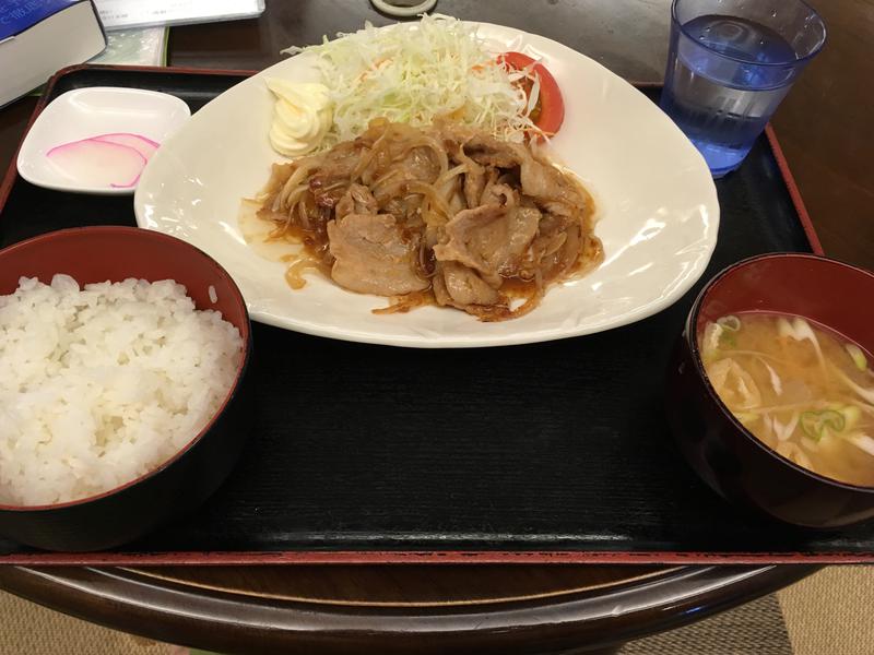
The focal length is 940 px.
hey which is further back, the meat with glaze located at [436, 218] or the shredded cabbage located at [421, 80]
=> The shredded cabbage sits farther back.
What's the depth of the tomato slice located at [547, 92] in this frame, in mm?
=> The depth is 488 mm.
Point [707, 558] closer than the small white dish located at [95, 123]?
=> Yes.
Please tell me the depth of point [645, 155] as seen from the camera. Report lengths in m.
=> I'd say 0.452 m.
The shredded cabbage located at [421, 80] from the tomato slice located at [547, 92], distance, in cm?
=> Roughly 6.6 cm.
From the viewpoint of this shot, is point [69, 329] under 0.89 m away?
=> Yes.
